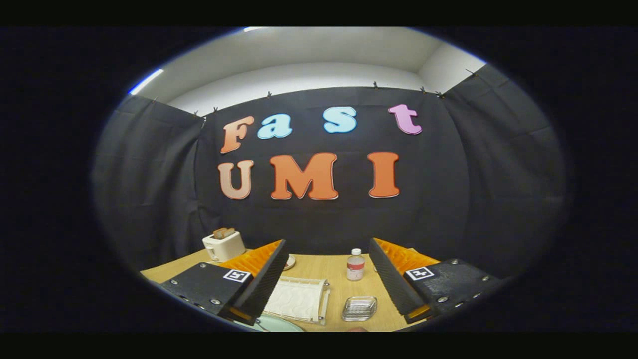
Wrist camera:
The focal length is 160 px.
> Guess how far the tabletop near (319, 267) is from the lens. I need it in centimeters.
63.7cm
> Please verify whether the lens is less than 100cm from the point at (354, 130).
Yes
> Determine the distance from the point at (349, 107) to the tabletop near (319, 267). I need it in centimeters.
96.0cm
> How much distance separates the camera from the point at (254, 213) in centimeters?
90.9cm
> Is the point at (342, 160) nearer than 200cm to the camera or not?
Yes
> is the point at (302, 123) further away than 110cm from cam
No
